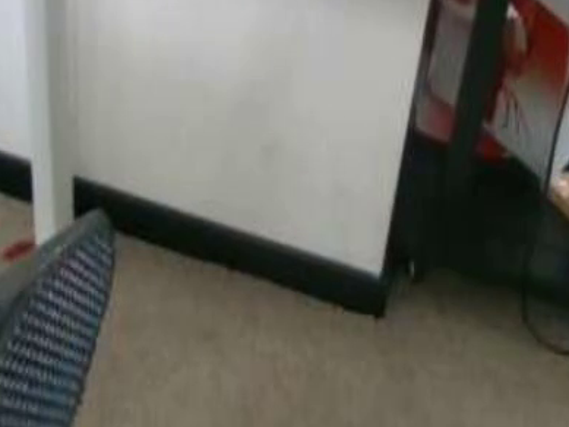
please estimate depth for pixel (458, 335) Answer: Roughly 98.3 centimeters from the viewpoint.
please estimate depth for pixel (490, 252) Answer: Roughly 99.7 centimeters from the viewpoint.
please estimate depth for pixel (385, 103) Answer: Roughly 86.8 centimeters from the viewpoint.
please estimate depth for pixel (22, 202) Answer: Roughly 103.2 centimeters from the viewpoint.
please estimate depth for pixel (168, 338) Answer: Roughly 89.9 centimeters from the viewpoint.
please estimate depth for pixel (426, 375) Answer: Roughly 92.1 centimeters from the viewpoint.
